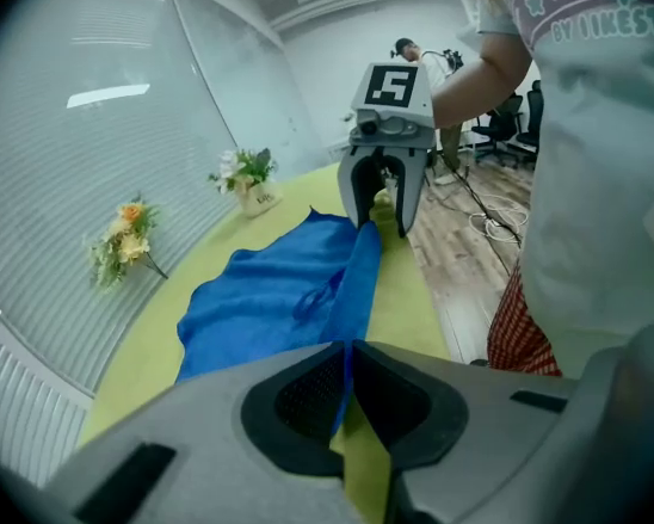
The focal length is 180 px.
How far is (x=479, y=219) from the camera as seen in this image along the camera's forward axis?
112.6cm

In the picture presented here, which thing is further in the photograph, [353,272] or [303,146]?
[303,146]

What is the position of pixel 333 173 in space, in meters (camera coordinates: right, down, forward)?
(0.017, -0.273, 0.518)

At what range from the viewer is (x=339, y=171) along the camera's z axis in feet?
0.67

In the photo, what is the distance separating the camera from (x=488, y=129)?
1477mm

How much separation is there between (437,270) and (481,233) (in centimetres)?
50.1

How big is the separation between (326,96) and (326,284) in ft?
9.76

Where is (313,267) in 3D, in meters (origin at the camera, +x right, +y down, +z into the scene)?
(-0.015, 0.006, 0.193)

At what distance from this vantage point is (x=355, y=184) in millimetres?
195

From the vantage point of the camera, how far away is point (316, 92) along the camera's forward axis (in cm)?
195.8

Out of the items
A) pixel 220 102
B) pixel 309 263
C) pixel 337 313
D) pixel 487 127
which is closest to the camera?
pixel 337 313

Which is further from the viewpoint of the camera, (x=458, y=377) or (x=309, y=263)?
(x=309, y=263)

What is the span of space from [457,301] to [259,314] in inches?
39.18

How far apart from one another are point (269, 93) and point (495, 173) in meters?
2.56

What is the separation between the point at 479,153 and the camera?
6.033 feet

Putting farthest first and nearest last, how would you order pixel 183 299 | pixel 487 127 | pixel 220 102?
pixel 487 127 > pixel 220 102 > pixel 183 299

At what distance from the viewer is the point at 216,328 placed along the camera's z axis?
18.5cm

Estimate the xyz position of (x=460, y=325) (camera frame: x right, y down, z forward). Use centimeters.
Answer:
(63.9, 31.9, 72.3)

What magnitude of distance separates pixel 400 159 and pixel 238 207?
0.72 m

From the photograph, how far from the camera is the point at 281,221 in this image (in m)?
0.37

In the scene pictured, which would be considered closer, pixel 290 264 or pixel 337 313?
pixel 337 313

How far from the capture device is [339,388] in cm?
9.8

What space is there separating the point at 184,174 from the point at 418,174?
74.1 cm
